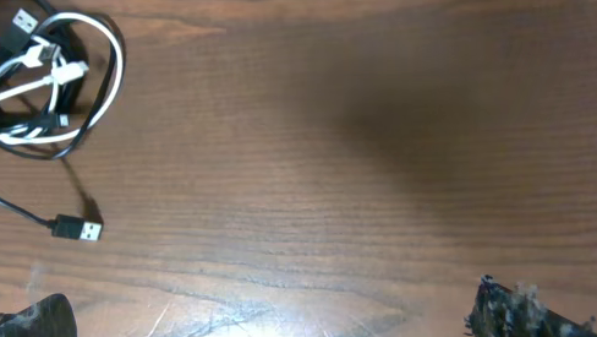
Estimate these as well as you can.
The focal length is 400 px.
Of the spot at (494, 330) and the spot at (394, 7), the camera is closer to the spot at (494, 330).
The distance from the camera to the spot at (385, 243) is 23.6 centimetres.
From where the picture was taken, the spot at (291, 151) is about 24.9 centimetres away.
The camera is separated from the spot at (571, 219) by 22.9 centimetres.
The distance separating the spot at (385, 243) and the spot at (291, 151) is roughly 7.9 centimetres.
